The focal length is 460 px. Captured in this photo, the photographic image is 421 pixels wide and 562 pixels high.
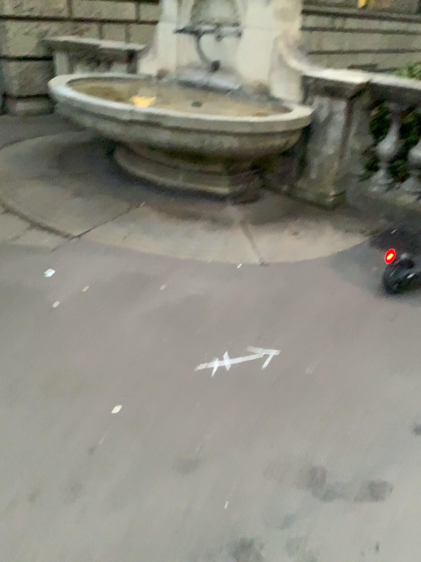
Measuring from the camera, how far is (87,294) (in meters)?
2.72

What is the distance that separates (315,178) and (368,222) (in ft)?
1.97

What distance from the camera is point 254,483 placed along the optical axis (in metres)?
1.64

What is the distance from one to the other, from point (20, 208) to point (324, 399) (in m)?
3.00

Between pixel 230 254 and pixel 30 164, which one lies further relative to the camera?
pixel 30 164

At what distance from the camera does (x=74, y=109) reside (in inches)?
155

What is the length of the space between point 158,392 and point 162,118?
88.4 inches

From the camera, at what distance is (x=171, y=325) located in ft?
8.17

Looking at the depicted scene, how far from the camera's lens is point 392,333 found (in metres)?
2.55

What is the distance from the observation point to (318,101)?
3.81 meters

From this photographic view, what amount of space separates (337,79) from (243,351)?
2430 mm

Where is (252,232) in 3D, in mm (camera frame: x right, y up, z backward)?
(336, 333, -3664)

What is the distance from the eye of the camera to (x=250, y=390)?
207 cm

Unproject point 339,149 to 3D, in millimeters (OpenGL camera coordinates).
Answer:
(1126, 1085, -4004)

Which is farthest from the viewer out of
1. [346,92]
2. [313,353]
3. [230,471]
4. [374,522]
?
[346,92]

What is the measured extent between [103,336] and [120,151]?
9.11 ft

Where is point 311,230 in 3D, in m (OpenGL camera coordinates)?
(0.83, 0.36, -3.78)

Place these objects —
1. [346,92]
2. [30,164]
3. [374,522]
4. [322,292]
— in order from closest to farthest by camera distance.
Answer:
[374,522]
[322,292]
[346,92]
[30,164]

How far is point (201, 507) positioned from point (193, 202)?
300 centimetres

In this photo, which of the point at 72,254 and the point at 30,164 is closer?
the point at 72,254

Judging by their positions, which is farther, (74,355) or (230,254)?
(230,254)

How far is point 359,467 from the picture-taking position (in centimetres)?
174

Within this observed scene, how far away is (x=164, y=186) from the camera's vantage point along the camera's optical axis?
4473 millimetres
